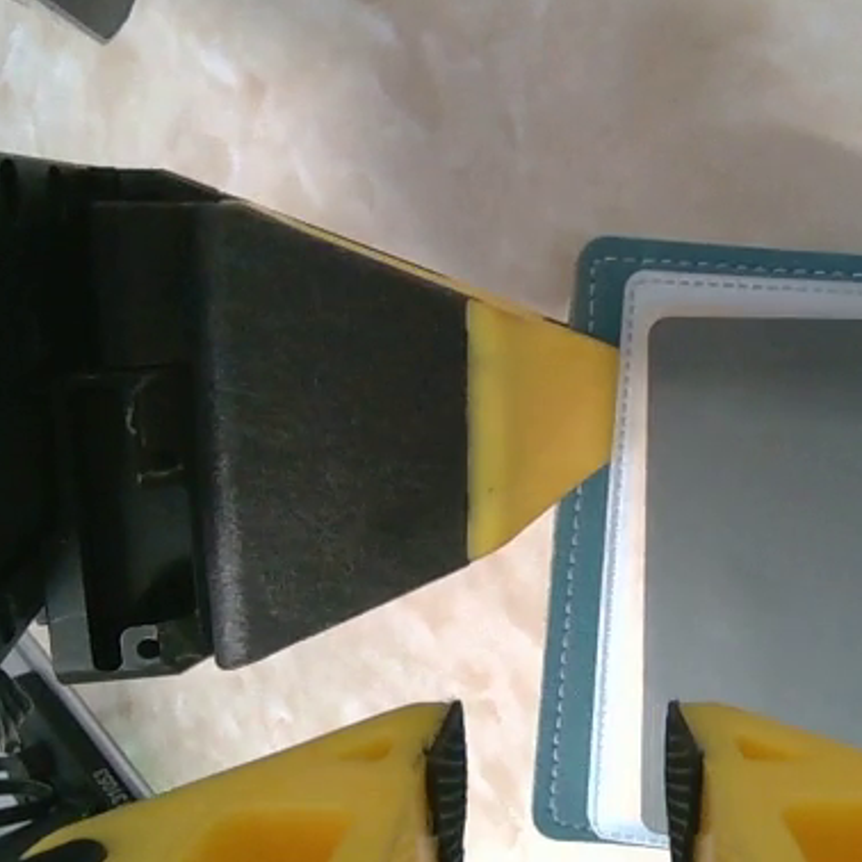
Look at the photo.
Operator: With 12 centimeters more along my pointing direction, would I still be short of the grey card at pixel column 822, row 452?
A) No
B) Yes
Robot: A
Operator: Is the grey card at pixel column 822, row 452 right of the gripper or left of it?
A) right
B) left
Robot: A
